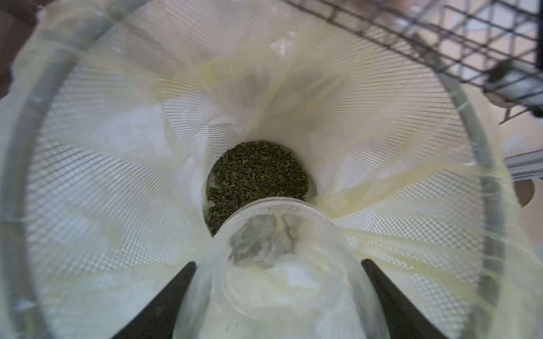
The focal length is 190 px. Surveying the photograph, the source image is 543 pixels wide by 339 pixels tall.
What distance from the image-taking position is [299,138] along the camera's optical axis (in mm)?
275

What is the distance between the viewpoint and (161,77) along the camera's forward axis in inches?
5.59

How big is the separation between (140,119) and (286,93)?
139 mm

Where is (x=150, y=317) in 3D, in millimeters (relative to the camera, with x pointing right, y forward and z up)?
(-42, 64, -48)

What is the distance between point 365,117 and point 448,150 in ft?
0.21

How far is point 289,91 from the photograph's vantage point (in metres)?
0.21

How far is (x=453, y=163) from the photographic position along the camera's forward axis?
126 millimetres

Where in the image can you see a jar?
[273,249]

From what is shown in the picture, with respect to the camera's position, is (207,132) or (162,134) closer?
(162,134)

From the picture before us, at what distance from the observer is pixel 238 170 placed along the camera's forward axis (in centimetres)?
34.9

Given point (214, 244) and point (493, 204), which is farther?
point (493, 204)

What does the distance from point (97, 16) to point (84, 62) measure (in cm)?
2.5

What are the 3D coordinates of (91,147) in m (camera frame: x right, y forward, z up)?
(-0.116, 0.119, 0.011)

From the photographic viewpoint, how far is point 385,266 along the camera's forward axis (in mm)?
149

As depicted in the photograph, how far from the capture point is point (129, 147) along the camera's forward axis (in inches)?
5.77

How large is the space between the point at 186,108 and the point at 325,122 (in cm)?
14.6

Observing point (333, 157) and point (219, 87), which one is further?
point (333, 157)

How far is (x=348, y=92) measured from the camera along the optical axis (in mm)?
168
